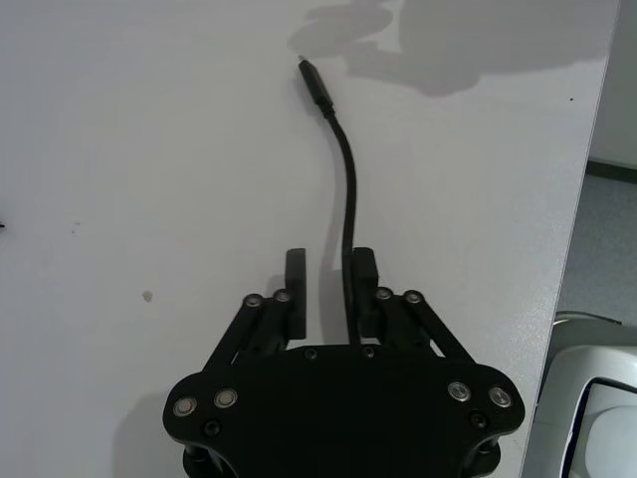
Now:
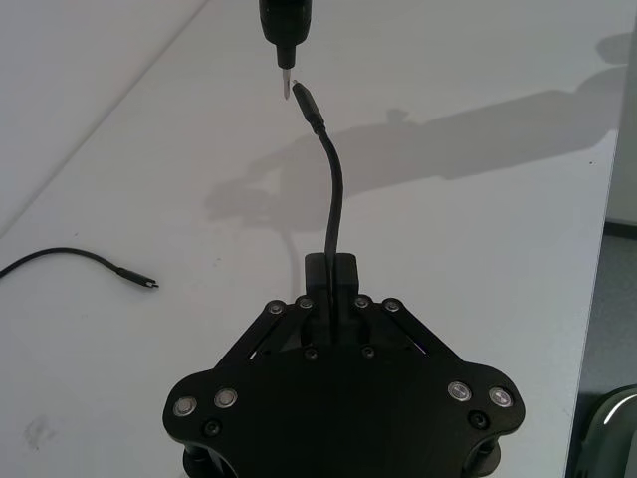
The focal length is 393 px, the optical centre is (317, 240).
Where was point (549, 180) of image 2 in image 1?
[523, 113]
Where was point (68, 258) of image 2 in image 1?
out of view
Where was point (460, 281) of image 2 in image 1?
[404, 246]
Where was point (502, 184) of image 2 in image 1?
[464, 115]
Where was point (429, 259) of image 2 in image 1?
[366, 215]
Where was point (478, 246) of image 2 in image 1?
[429, 199]
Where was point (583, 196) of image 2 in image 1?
[563, 136]
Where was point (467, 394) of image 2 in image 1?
on the gripper
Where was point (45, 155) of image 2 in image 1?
out of view
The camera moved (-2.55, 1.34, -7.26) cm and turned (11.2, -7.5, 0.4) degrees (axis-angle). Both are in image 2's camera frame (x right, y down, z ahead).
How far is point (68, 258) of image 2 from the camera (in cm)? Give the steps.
In image 1: out of view, so can't triangulate
Estimated depth ≈ 34.7 cm
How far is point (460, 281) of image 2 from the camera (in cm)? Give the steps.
In image 1: (404, 246)
Lens distortion: small
Corrected for the turn = (404, 246) rotated by (-11.2, 7.5, -0.4) degrees = (463, 325)
Shift in y = 325 - 281 = 44 px
Pixels from centre = 325 - 240 = 85 px
Depth = (focal length × move down - pixels from centre × move ahead) / shift = (393 × 1.34 - 85 × (-7.26)) / 44 = (526.62 - (-617.1)) / 44 = 1143.72 / 44 = 26.0 cm
